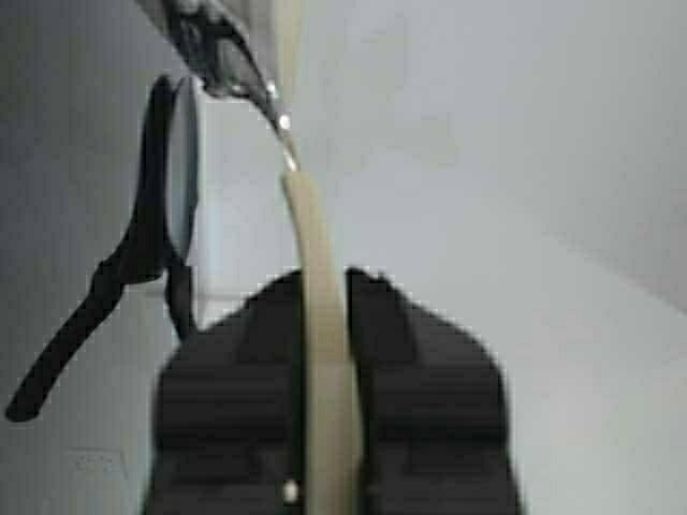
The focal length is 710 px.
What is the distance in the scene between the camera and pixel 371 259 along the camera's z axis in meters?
0.93

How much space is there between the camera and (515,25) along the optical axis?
0.77 meters
